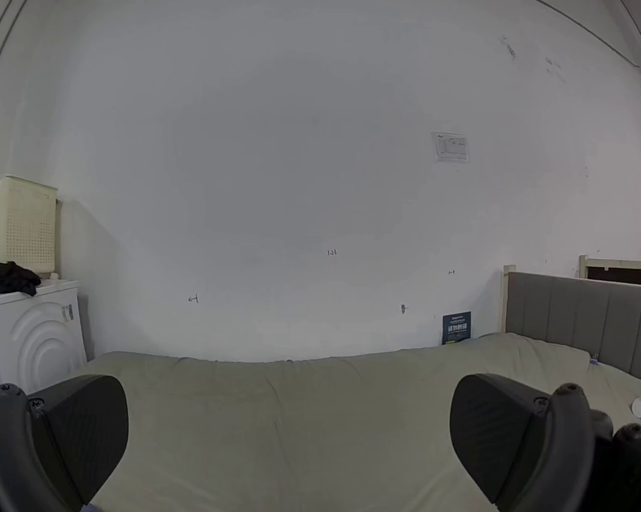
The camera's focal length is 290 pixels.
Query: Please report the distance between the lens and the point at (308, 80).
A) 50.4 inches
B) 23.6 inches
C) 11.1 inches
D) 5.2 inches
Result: A
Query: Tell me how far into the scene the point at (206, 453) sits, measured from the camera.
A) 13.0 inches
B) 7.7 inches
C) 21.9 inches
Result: C
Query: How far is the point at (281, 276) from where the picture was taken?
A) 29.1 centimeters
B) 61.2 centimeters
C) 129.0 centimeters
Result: C
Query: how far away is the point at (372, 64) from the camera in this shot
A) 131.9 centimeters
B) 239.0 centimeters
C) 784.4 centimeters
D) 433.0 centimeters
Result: A
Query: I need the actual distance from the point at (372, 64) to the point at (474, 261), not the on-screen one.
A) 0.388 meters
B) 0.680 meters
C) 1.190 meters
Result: C
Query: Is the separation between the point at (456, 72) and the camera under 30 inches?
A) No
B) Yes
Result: A
